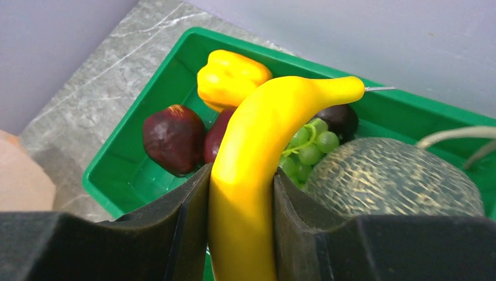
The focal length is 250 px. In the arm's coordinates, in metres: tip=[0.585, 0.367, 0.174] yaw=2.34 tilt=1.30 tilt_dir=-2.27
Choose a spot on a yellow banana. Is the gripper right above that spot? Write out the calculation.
Yellow banana: pixel (257, 129)
Spot straight below the gripper: (242, 171)
Error right in the image ≈ 0.020 m
Error up in the image ≈ 0.009 m
Image right, in the arm's axes = (cos(yaw), sin(yaw)) = (cos(2.34), sin(2.34)) = (-0.696, 0.718)
Image up, in the arm's axes = (-sin(yaw), cos(yaw)) = (-0.718, -0.696)
Move = error right × image right + error up × image up = 0.020 × (-0.696, 0.718) + 0.009 × (-0.718, -0.696) = (-0.020, 0.008) m
Target = tip + move = (0.585, 0.367) + (-0.020, 0.008) = (0.565, 0.375) m
Length of the move = √((-0.020)² + 0.008²) = 0.022 m
Lined up (within 0.02 m)? 0.022 ≥ 0.02, so no
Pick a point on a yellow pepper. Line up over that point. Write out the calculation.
Yellow pepper: pixel (231, 76)
Spot straight below the gripper: (242, 171)
Error right in the image ≈ -0.046 m
Error up in the image ≈ 0.132 m
Image right, in the arm's axes = (cos(yaw), sin(yaw)) = (cos(2.34), sin(2.34)) = (-0.696, 0.718)
Image up, in the arm's axes = (-sin(yaw), cos(yaw)) = (-0.718, -0.696)
Move = error right × image right + error up × image up = -0.046 × (-0.696, 0.718) + 0.132 × (-0.718, -0.696) = (-0.063, -0.125) m
Target = tip + move = (0.585, 0.367) + (-0.063, -0.125) = (0.522, 0.242) m
Length of the move = √((-0.063)² + (-0.125)²) = 0.140 m
Lined up before moving (within 0.02 m)? 0.140 ≥ 0.02, so no
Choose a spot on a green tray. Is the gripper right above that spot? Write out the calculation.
Green tray: pixel (147, 181)
Spot straight below the gripper: (242, 171)
Error right in the image ≈ -0.198 m
Error up in the image ≈ 0.043 m (measured parallel to the ground, though from here the point appears below the landing spot)
Image right, in the arm's axes = (cos(yaw), sin(yaw)) = (cos(2.34), sin(2.34)) = (-0.696, 0.718)
Image up, in the arm's axes = (-sin(yaw), cos(yaw)) = (-0.718, -0.696)
Move = error right × image right + error up × image up = -0.198 × (-0.696, 0.718) + 0.043 × (-0.718, -0.696) = (0.107, -0.172) m
Target = tip + move = (0.585, 0.367) + (0.107, -0.172) = (0.692, 0.195) m
Length of the move = √(0.107² + (-0.172)²) = 0.203 m
Lined up (within 0.02 m)? 0.203 ≥ 0.02, so no
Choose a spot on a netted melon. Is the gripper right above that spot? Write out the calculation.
Netted melon: pixel (392, 175)
Spot straight below the gripper: (242, 171)
Error right in the image ≈ 0.082 m
Error up in the image ≈ -0.003 m
Image right, in the arm's axes = (cos(yaw), sin(yaw)) = (cos(2.34), sin(2.34)) = (-0.696, 0.718)
Image up, in the arm's axes = (-sin(yaw), cos(yaw)) = (-0.718, -0.696)
Move = error right × image right + error up × image up = 0.082 × (-0.696, 0.718) + (-0.003) × (-0.718, -0.696) = (-0.055, 0.061) m
Target = tip + move = (0.585, 0.367) + (-0.055, 0.061) = (0.530, 0.428) m
Length of the move = √((-0.055)² + 0.061²) = 0.082 m
Lined up (within 0.02 m)? 0.082 ≥ 0.02, so no
